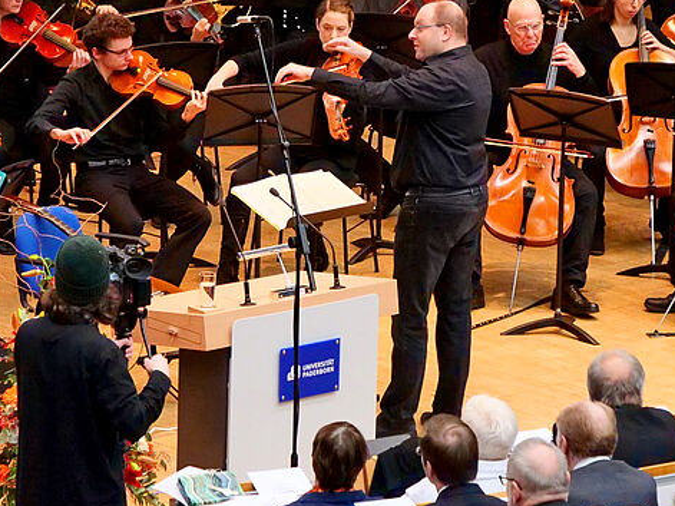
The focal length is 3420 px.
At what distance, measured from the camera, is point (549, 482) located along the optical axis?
8959 millimetres

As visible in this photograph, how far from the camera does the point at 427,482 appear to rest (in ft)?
33.2

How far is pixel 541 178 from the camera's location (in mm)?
16222

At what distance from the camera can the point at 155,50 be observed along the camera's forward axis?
15.7 m

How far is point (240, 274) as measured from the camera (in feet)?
54.0

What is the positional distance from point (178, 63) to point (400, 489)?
5426mm

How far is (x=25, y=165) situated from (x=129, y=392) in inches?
200

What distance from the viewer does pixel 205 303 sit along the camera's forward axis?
1206cm

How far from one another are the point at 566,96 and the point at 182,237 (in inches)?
76.6

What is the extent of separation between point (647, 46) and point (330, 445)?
8.08 m

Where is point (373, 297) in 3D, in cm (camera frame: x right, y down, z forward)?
(13, 17, 1287)

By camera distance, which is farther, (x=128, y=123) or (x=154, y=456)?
(x=128, y=123)

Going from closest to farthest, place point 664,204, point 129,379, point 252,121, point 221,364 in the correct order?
point 129,379, point 221,364, point 252,121, point 664,204

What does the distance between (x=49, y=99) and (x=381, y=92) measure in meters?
2.89

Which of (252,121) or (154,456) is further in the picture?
(252,121)

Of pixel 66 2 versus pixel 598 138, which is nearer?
pixel 598 138

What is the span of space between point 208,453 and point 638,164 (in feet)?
17.6

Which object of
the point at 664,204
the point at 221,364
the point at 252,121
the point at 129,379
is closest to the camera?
the point at 129,379

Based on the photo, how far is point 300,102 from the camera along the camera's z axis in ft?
46.8

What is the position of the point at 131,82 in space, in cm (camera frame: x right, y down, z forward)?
(-95, -79, 1577)

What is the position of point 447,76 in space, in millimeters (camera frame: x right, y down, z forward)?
(427, -682, 13226)

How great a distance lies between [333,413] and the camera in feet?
41.7

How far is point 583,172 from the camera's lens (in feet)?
58.0
